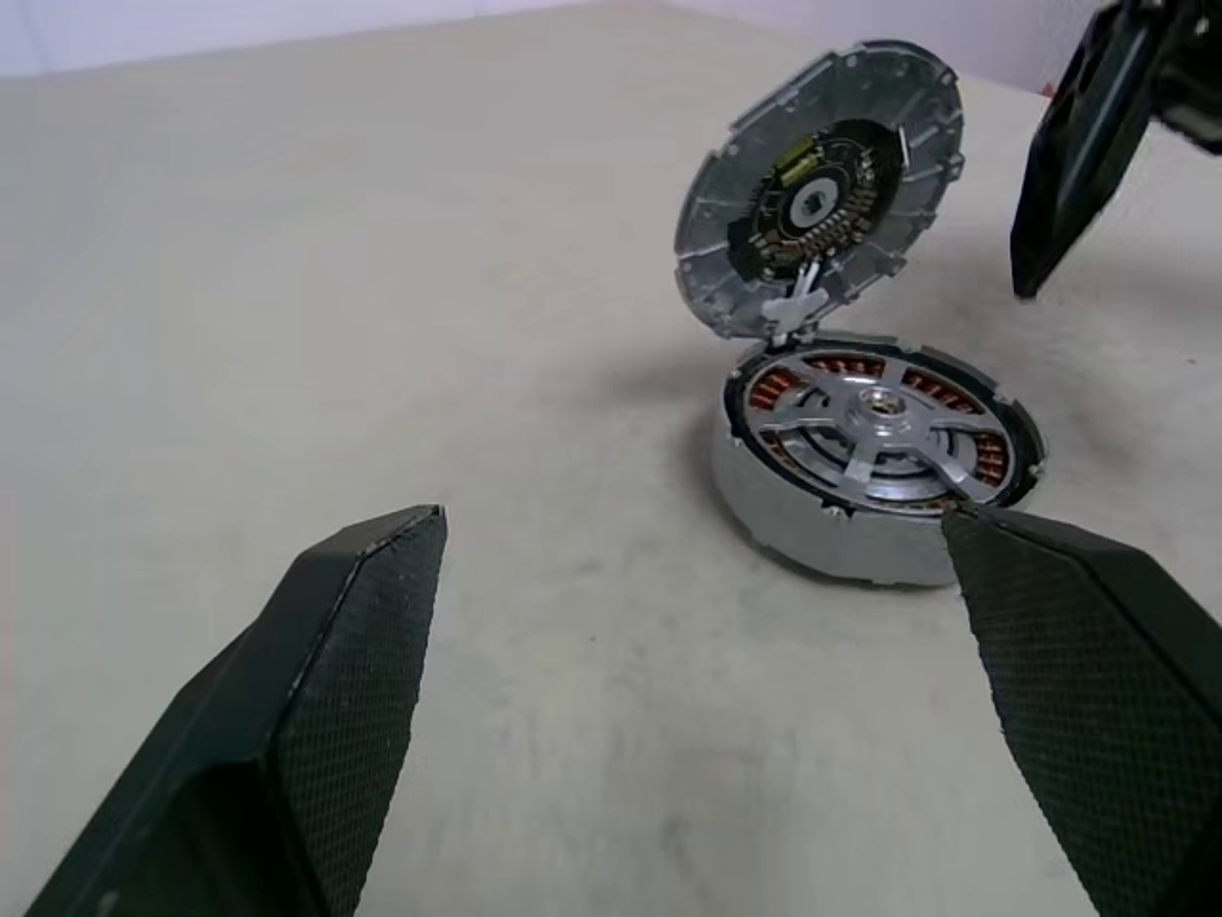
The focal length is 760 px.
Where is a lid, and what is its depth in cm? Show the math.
Pixel: (816, 195)
Opposite edges: (682, 293), (957, 93)
Span in the image = √((957 - 682)² + (293 - 93)²) = 340 px
Real span ≈ 7.4 cm
Depth = focal length × real span / span in the image = 760 × 7.4 / 340 = 16.5 cm
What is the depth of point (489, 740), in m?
0.154
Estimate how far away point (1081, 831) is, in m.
0.073
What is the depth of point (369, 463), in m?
0.216
